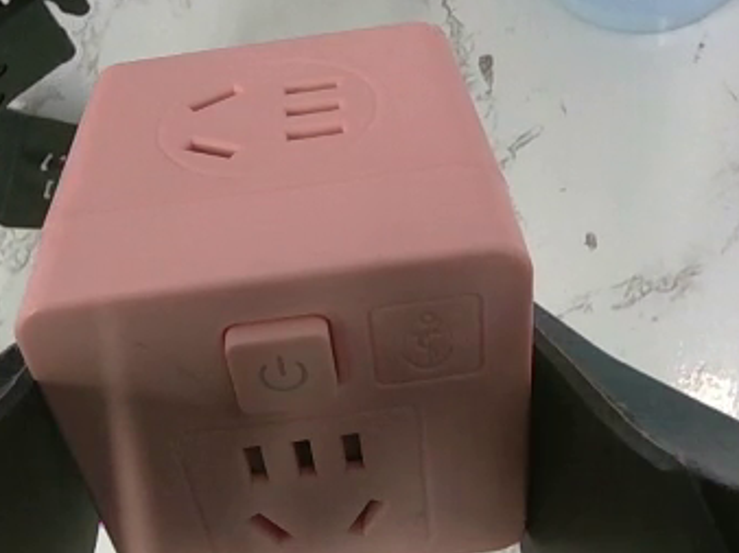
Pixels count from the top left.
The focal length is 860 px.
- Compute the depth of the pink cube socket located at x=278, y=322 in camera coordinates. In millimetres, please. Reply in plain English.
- The estimated depth of the pink cube socket located at x=278, y=322 from the camera is 99 millimetres.
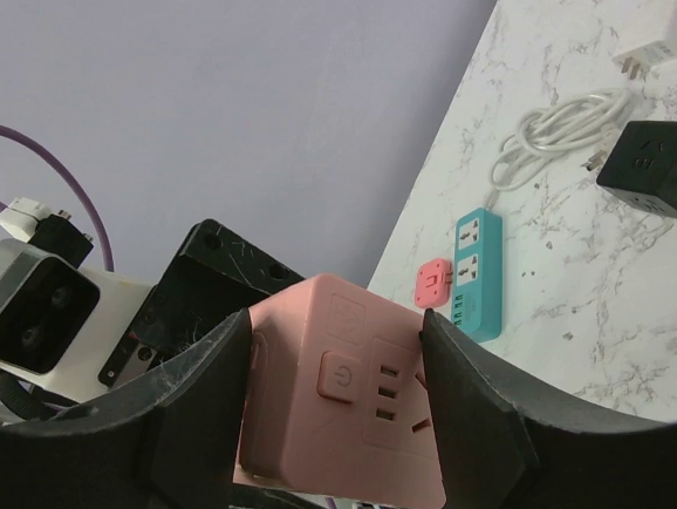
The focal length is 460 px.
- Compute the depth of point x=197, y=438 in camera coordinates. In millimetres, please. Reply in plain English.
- The estimated depth of point x=197, y=438 from the camera is 91 millimetres.
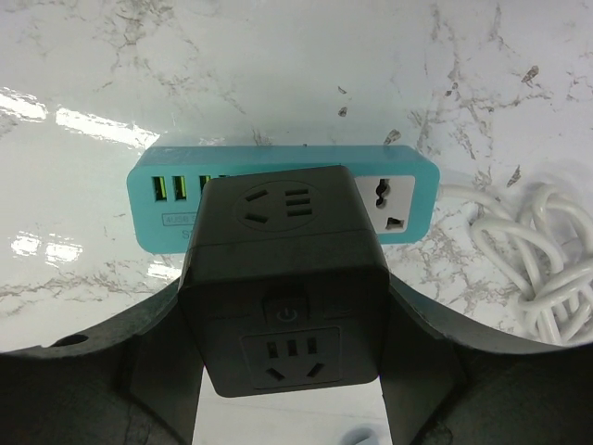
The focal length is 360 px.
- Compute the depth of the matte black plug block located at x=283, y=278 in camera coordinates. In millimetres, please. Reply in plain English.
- The estimated depth of the matte black plug block located at x=283, y=278 from the camera is 96 millimetres.
